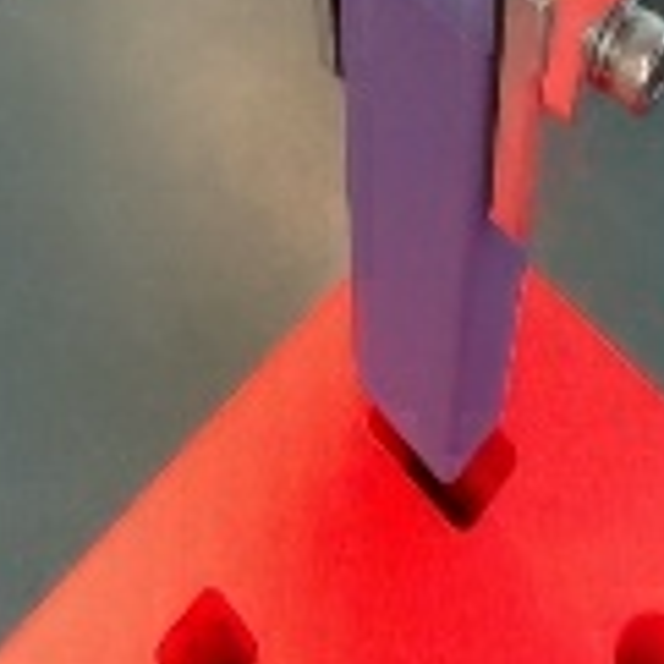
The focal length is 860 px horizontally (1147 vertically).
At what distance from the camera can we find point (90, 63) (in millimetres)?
349

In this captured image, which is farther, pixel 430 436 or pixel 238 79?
pixel 238 79

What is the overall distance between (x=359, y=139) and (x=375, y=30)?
22 millimetres

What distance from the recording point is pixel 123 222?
12.42 inches

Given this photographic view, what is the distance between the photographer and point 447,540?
21.0 cm

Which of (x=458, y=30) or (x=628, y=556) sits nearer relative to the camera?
(x=458, y=30)

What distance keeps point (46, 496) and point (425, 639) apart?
13.2cm

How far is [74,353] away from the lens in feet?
0.96

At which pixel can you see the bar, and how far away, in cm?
(425, 172), 14.4 cm

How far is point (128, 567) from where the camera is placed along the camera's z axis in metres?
0.21

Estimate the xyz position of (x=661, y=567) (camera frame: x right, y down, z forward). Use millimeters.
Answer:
(80, 43, 204)

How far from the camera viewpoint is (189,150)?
329mm

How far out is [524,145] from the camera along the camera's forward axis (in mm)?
123

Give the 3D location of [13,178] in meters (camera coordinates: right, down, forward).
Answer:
(-0.117, -0.043, 0.325)

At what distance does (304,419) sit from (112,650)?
6.1 cm

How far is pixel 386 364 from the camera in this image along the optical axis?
0.19 metres

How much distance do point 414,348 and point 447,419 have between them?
0.045ft

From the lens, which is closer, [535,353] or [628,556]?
[628,556]
